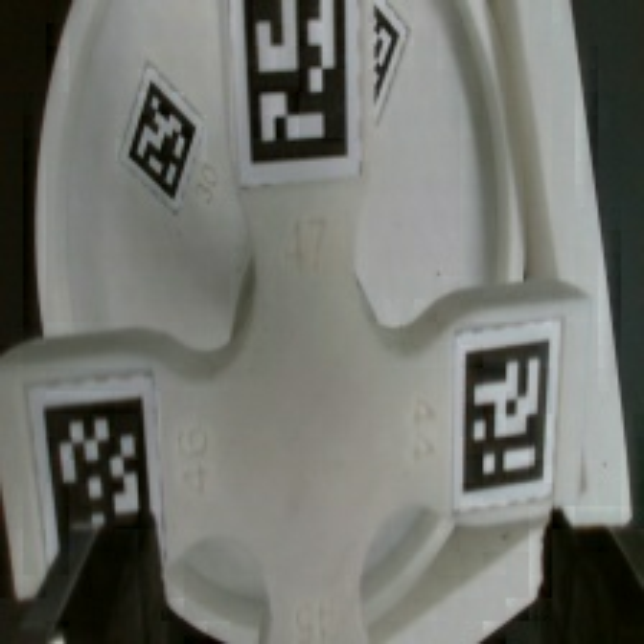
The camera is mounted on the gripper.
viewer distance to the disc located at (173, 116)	7 inches
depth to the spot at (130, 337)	4 inches
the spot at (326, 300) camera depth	4 inches
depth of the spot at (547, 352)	4 inches
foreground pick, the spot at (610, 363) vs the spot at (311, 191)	the spot at (311, 191)
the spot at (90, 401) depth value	4 inches
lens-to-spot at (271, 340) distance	4 inches
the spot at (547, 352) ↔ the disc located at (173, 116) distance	6 inches
